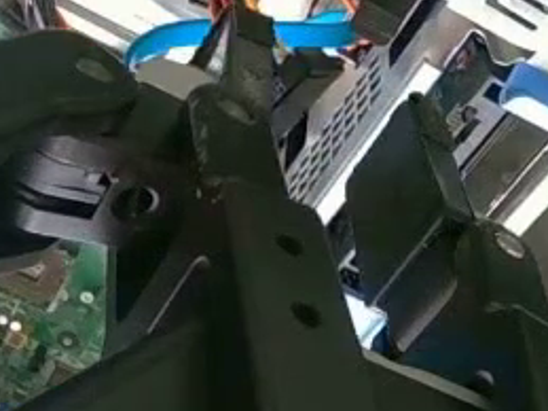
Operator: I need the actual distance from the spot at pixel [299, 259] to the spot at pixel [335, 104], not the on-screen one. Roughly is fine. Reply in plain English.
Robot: As the crow flies, the spot at pixel [299, 259] to the spot at pixel [335, 104] is 16 centimetres.
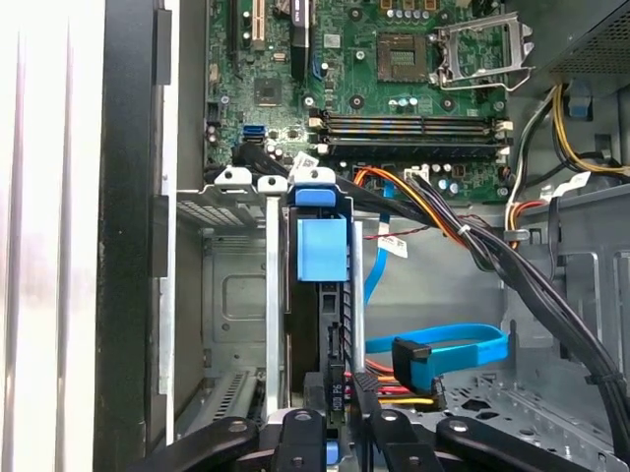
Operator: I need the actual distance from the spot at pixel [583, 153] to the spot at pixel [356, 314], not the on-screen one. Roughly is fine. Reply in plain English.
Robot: As the crow flies, the spot at pixel [583, 153] to the spot at pixel [356, 314] is 29 centimetres.
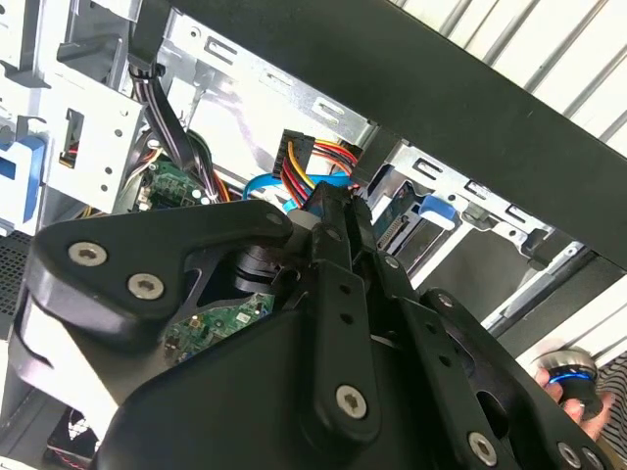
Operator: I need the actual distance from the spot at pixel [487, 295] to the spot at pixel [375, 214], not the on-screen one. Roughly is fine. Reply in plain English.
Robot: As the crow flies, the spot at pixel [487, 295] to the spot at pixel [375, 214] is 8 centimetres.
